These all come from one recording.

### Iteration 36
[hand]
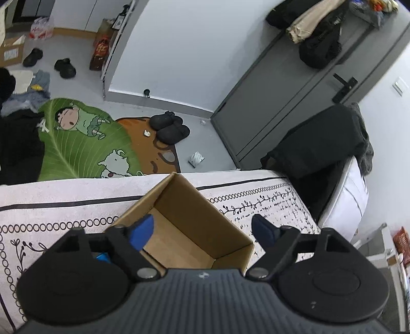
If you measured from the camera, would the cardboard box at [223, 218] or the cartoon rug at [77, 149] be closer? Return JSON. {"answer": "cardboard box"}

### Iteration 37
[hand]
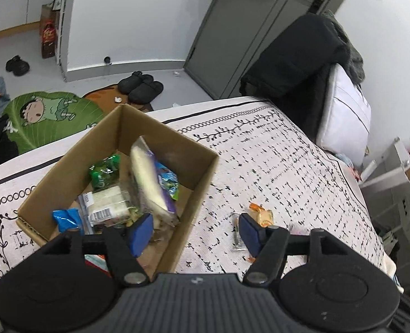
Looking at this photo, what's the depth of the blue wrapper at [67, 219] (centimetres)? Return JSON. {"answer_cm": 20.0}
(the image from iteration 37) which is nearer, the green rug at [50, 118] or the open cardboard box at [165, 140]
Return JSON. {"answer": "open cardboard box"}
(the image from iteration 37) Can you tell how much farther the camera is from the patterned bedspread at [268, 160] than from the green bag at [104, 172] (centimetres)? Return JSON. {"answer_cm": 19.6}
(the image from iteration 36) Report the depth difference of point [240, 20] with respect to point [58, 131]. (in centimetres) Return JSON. {"answer_cm": 19.6}
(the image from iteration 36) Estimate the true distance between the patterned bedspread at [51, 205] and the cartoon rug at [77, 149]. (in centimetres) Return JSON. {"answer_cm": 67.4}
